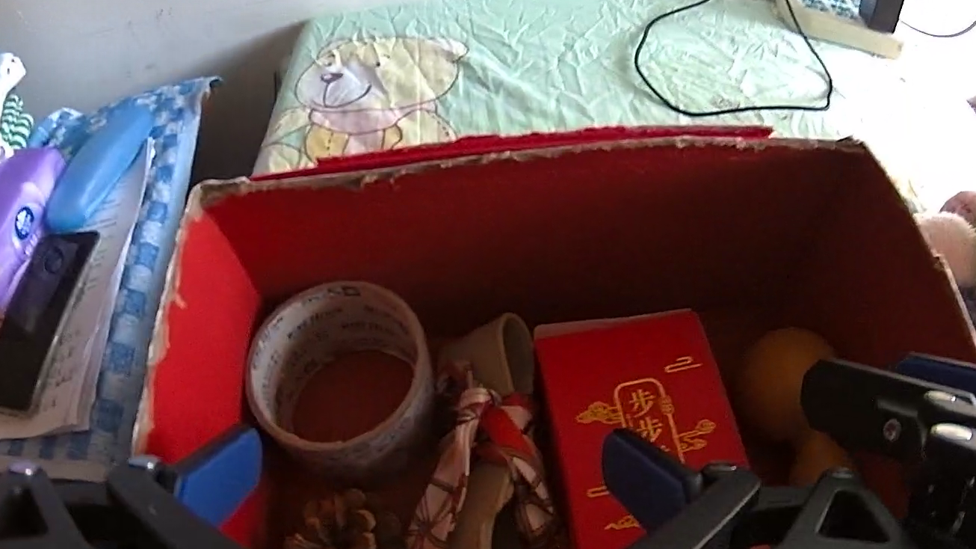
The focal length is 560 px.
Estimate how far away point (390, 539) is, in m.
0.20
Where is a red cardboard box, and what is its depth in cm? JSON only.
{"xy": [756, 236], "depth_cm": 23.0}
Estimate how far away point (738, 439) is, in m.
0.20
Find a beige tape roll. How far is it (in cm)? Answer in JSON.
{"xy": [329, 321], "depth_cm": 26.2}
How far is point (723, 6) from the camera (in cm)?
48.2
